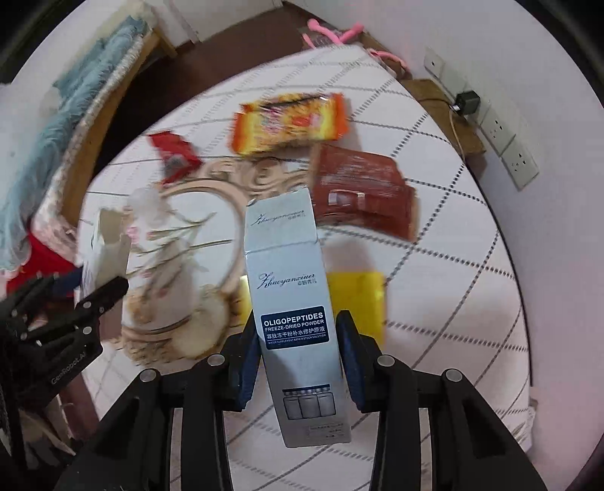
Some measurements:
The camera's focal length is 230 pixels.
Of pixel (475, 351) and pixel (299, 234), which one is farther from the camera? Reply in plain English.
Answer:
Of pixel (299, 234) and pixel (475, 351), the camera is farther from pixel (475, 351).
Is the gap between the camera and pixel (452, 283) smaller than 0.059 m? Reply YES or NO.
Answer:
NO
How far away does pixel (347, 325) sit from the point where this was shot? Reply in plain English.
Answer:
Judging by eye, pixel (347, 325) is 0.100 m from the camera.
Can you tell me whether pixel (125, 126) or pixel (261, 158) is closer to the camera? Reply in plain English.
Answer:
Weighing pixel (125, 126) against pixel (261, 158) for camera distance, the nearer is pixel (261, 158).
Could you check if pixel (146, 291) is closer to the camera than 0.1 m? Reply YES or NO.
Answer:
NO
